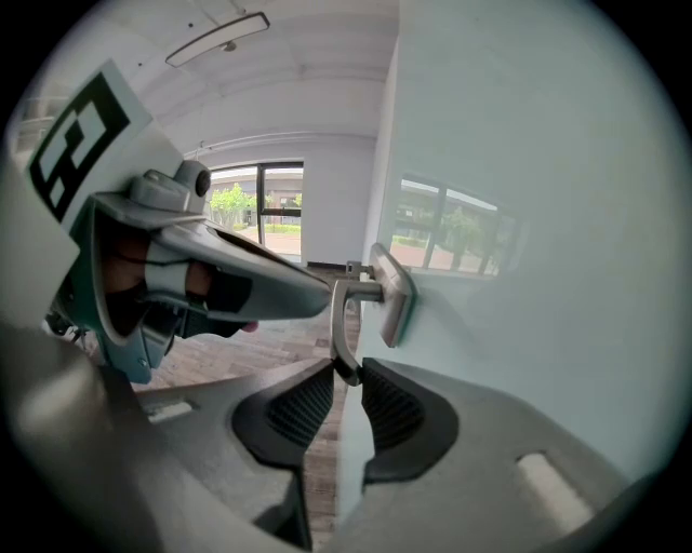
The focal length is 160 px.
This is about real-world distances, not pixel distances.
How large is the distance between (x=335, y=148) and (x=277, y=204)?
1.30 metres

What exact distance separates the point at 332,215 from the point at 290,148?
121.7cm

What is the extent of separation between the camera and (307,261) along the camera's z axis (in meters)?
2.66

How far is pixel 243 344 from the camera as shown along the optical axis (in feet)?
3.67

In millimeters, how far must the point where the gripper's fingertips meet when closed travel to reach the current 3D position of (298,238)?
2844

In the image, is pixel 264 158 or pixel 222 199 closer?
pixel 264 158

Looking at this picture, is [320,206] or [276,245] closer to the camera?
[320,206]

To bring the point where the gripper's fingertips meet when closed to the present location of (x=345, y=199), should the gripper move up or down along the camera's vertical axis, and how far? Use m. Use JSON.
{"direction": "up", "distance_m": 1.151}

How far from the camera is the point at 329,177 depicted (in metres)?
2.14

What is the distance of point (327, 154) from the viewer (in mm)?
2014

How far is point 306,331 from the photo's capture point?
1.34 metres

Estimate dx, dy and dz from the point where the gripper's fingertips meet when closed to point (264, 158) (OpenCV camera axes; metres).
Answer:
(-1.307, -1.850, 1.927)

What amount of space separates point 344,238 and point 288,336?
66.02 inches

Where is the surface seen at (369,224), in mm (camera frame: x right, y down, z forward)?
(249, -648, 2027)

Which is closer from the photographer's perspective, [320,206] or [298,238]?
[320,206]

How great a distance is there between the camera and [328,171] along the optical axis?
2103 mm

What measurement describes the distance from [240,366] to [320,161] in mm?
2563

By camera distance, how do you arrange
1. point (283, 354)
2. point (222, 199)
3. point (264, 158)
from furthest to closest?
point (222, 199), point (264, 158), point (283, 354)

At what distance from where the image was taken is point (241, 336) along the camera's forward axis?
1184 millimetres

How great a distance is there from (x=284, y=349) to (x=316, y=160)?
240.2cm

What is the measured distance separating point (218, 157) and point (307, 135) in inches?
65.88

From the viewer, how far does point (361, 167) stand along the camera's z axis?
6.768 ft

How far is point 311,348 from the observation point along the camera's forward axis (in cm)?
118.8

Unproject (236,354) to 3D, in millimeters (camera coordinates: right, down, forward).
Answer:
(-858, 607, 1017)

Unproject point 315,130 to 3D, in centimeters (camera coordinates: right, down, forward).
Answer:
(-43.1, -180.8, 162.3)

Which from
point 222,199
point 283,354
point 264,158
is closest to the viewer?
point 283,354
